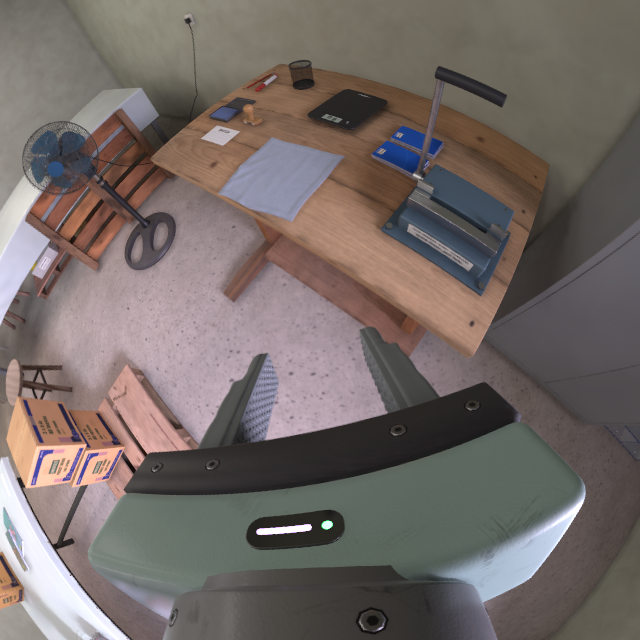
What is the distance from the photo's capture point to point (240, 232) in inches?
59.83

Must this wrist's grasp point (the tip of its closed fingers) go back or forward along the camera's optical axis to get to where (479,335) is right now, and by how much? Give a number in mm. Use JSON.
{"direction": "forward", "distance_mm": 293}

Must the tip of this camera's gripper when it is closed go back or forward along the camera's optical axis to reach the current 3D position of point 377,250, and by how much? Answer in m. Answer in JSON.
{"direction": "forward", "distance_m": 0.365}

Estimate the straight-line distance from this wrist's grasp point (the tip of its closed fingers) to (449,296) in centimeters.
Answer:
41.6

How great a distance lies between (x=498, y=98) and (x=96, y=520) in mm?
2624

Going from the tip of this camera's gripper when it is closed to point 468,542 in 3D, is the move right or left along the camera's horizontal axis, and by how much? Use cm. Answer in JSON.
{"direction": "right", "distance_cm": 2.5}

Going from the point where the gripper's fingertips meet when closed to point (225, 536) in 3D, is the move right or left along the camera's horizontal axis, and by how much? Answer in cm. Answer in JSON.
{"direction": "left", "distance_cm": 1.7}

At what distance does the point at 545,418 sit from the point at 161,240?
8.173 ft

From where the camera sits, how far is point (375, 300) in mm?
1230

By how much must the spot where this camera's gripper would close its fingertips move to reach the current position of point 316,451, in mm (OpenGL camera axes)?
(1, -8, 120)

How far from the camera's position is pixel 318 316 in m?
1.325

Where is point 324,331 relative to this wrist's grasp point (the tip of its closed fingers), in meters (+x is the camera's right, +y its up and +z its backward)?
(0.023, -0.029, -1.118)

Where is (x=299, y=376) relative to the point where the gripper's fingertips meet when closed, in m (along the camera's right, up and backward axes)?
(-0.092, -0.233, -1.074)

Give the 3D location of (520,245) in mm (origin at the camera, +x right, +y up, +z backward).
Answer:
(463, 172, -515)

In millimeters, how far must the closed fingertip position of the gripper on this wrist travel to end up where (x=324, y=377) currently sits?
1085

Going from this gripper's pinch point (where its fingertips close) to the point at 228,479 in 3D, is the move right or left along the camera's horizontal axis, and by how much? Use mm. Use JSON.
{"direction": "left", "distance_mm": 21}

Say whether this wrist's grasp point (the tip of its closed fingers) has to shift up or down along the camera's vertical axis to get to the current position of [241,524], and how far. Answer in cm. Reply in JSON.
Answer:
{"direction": "down", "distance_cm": 1.6}

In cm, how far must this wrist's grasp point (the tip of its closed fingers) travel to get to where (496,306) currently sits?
47.2

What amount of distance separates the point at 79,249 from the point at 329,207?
1.944 metres

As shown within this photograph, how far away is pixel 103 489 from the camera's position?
1.183m
